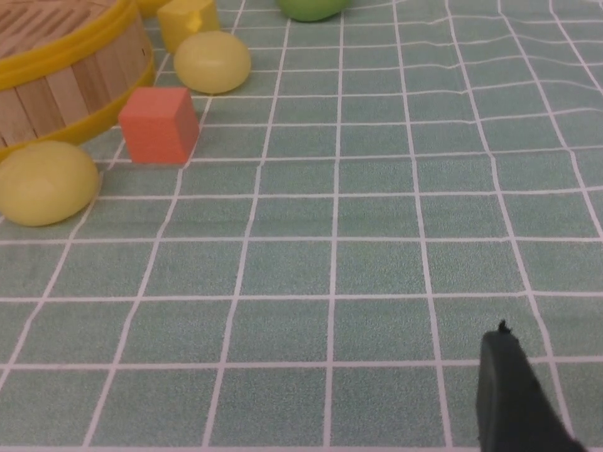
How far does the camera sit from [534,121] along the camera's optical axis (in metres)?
0.36

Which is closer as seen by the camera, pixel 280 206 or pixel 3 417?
pixel 3 417

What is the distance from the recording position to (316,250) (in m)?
0.30

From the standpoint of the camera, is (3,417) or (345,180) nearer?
(3,417)

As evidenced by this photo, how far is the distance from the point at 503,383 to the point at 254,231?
238 mm

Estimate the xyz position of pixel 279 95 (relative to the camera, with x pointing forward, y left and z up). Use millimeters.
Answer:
(430, 16, 98)

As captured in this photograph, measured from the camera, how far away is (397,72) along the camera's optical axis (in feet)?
1.39

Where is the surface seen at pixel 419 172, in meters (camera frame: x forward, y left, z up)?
(0.333, -0.069, 0.031)

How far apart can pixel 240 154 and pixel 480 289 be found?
18.5 centimetres

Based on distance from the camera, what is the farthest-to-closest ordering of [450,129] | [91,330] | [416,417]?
[450,129] → [91,330] → [416,417]

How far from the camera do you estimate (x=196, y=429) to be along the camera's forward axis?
0.24m

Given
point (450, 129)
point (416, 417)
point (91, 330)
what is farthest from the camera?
point (450, 129)

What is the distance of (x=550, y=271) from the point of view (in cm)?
26.8

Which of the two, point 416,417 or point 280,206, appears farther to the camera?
point 280,206

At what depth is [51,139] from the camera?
1.269 feet

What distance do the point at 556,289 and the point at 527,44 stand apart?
0.26 metres

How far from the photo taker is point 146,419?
24.3cm

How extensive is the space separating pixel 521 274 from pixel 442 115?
0.473 feet

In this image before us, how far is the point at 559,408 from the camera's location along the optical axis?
0.712 feet

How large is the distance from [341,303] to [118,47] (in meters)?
0.26

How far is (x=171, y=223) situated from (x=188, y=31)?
209 mm

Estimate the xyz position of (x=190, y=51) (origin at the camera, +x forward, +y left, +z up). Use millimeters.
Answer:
(426, 81, 128)

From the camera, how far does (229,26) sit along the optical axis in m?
0.54
